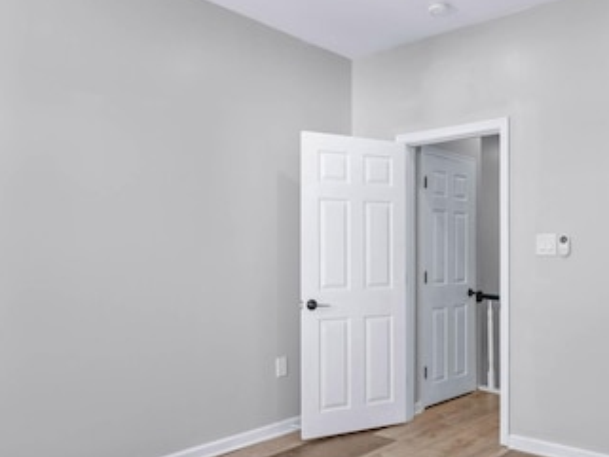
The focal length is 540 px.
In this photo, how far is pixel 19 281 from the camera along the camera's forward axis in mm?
2828

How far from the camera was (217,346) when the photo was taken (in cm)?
349

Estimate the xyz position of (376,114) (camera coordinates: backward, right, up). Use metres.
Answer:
(-4.20, 0.59, 0.88)

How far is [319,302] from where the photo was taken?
3.65 meters

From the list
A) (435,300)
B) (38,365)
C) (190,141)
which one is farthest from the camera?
(435,300)

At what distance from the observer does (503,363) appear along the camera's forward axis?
330 centimetres

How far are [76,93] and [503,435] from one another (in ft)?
10.4

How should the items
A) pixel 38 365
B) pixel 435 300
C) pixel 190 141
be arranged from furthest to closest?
pixel 435 300 → pixel 190 141 → pixel 38 365

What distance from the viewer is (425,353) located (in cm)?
416

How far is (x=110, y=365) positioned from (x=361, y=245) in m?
1.71

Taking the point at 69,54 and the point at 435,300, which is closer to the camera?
the point at 69,54

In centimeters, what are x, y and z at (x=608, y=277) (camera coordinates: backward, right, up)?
(-285, 177, -28)

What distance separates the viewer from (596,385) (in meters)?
2.86

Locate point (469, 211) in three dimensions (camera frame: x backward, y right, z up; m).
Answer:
(-4.67, 1.51, 0.16)

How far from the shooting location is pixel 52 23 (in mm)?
2985

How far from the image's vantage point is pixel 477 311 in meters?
4.72

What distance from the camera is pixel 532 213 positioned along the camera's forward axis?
10.6ft

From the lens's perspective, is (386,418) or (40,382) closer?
(40,382)

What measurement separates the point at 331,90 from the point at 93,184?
1932 mm

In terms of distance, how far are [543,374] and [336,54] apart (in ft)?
9.26

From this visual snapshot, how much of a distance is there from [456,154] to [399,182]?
937mm

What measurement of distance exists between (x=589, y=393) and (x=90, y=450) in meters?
2.79

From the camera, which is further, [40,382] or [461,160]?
[461,160]
